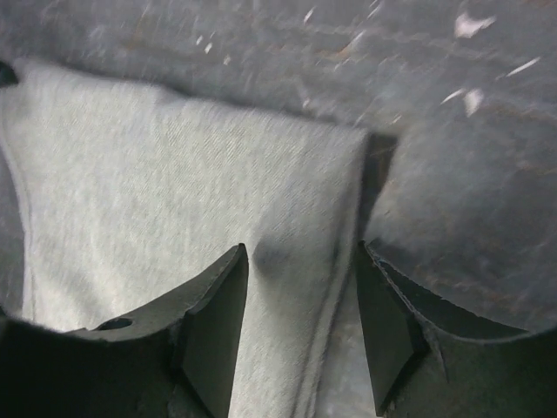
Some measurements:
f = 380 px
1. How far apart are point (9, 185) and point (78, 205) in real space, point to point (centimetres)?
A straight line from point (9, 185) to point (78, 205) would be 11.2 cm long.
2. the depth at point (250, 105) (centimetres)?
The distance between the lens and point (250, 105) is 17.5 cm.
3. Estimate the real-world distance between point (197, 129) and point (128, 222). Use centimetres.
Point (197, 129) and point (128, 222) sit about 7.9 cm from each other.
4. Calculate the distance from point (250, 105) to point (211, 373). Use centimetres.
The distance of point (250, 105) from point (211, 373) is about 12.1 cm.
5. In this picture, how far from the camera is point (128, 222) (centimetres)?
The camera depth at point (128, 222) is 21.9 cm.
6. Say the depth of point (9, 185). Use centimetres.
Looking through the camera, point (9, 185) is about 31.4 cm away.
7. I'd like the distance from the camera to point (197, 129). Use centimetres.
The camera depth at point (197, 129) is 17.3 cm.
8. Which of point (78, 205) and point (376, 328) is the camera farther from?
Of point (78, 205) and point (376, 328), the camera is farther from point (78, 205).
